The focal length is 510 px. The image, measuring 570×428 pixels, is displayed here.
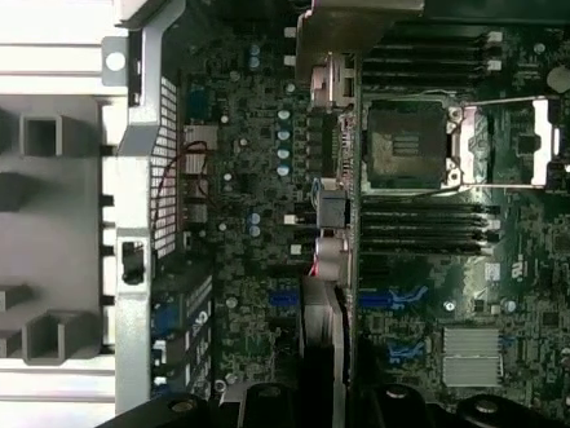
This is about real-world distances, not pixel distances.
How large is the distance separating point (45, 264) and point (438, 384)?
320 millimetres

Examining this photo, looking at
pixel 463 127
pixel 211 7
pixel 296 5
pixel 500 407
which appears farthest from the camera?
pixel 463 127

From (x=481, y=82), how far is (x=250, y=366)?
27.6 cm

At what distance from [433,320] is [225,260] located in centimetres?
16.4

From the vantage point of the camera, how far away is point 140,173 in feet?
0.77

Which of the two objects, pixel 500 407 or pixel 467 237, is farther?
pixel 467 237

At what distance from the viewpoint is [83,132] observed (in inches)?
15.38

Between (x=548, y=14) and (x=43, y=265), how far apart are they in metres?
0.42

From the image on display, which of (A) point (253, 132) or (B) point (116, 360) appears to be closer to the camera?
(B) point (116, 360)

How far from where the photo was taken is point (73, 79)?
0.40 m

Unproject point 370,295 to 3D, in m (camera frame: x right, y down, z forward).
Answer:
(0.064, 0.061, 0.384)

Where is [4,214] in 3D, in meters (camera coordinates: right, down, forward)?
(-0.221, 0.000, 0.404)

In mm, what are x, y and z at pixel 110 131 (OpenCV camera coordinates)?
(-138, -66, 404)

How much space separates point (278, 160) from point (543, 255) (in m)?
0.21

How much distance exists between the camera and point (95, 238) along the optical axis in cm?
40.5

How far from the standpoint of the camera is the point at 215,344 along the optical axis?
39.3cm

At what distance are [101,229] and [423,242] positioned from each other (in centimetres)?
25.1

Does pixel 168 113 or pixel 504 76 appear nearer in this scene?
pixel 168 113

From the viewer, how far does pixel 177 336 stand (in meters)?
0.28

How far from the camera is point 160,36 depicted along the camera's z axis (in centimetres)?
24.5

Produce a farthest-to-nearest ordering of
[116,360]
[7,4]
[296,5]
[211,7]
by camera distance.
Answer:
[7,4] > [296,5] > [211,7] > [116,360]

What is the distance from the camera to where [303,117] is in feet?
1.24

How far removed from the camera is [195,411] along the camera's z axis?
0.323 feet
